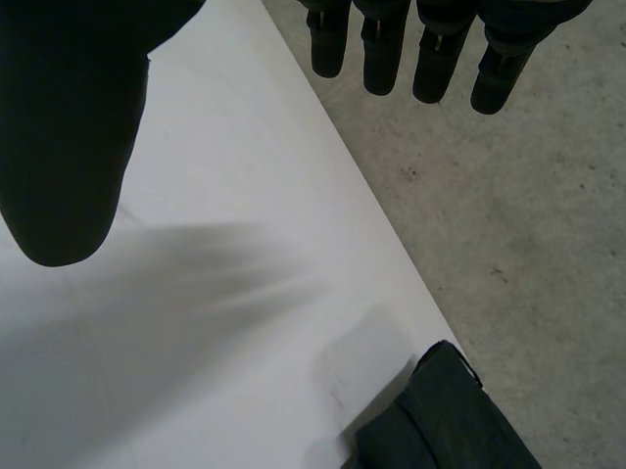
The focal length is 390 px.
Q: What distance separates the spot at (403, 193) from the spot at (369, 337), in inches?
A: 13.1 inches
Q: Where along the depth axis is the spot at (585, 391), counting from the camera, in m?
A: 0.545 meters
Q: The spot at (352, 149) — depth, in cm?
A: 69.0 centimeters
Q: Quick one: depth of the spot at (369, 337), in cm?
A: 38.2 centimeters
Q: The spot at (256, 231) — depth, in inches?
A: 12.6 inches
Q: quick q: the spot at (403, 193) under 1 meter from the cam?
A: Yes
